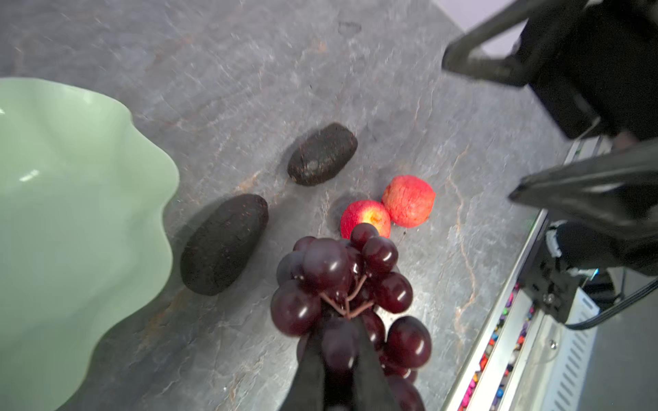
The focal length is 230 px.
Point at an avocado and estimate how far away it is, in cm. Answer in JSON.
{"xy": [220, 246], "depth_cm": 18.7}
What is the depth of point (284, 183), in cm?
27.0
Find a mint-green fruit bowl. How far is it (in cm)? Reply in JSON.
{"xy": [90, 182], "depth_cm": 21.4}
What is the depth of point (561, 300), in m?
0.30
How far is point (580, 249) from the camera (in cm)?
29.8
